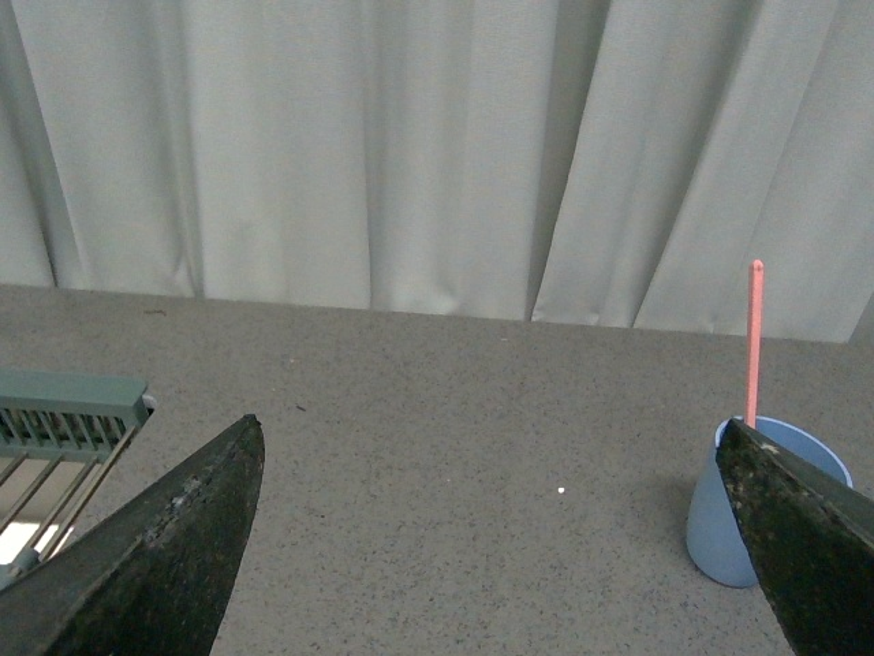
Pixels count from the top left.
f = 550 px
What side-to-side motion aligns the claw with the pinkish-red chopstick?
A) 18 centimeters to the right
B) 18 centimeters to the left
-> A
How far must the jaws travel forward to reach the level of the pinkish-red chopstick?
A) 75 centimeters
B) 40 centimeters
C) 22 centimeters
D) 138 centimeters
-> C
